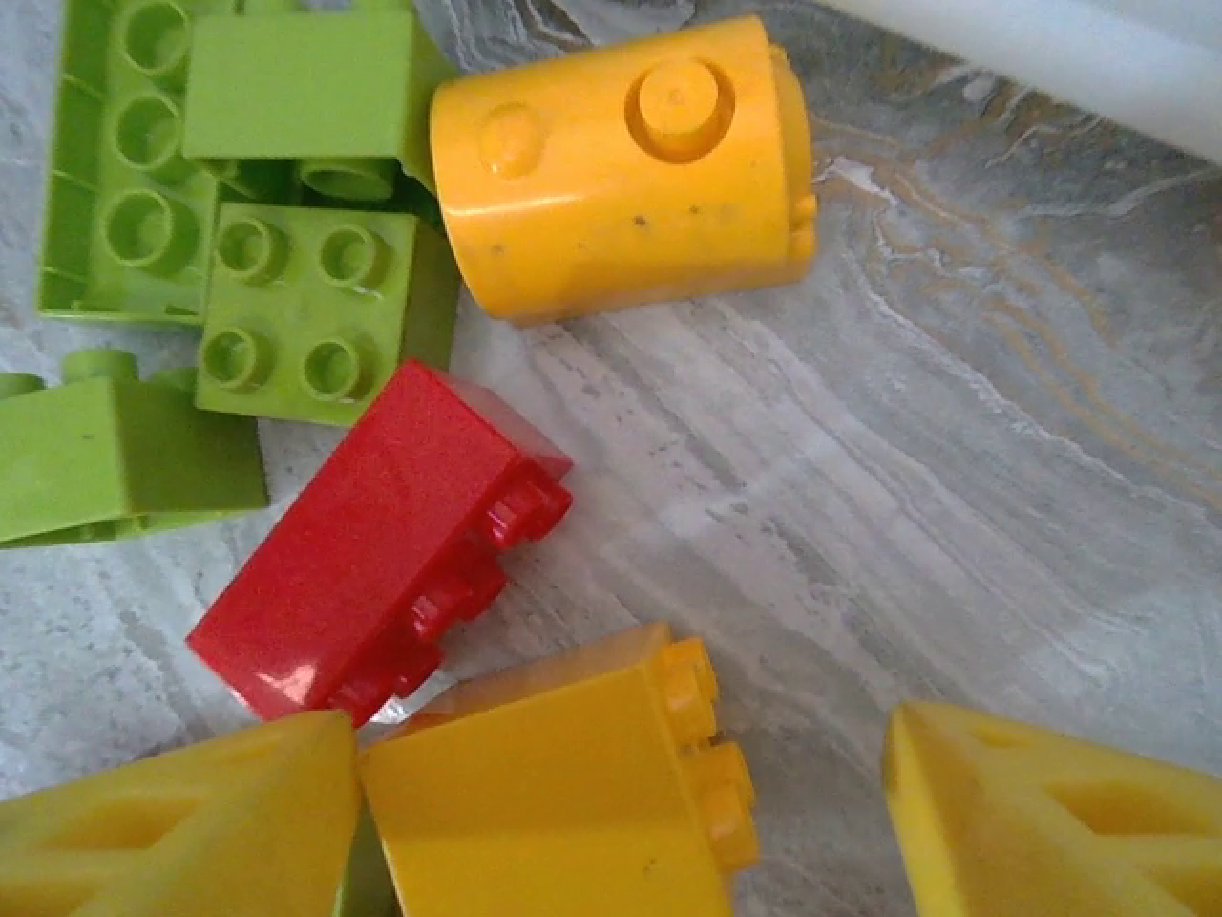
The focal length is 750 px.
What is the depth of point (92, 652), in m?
0.133
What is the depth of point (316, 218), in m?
0.107
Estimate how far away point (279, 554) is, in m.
0.094
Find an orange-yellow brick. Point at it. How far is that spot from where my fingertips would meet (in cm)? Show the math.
Where the fingertips would meet: pixel (622, 741), depth ≈ 9.3 cm
Orange-yellow brick: pixel (545, 767), depth ≈ 8.9 cm
Ahead = object depth - fingertip depth = 8.9 - 9.3 = -0.4 cm
Right of the fingertips ≈ -0.9 cm
Down from the fingertips ≈ 0.1 cm
Total distance = √(ahead² + right² + down²) = √((-0.4)² + (-0.9)² + 0.1²) = 1.0 cm
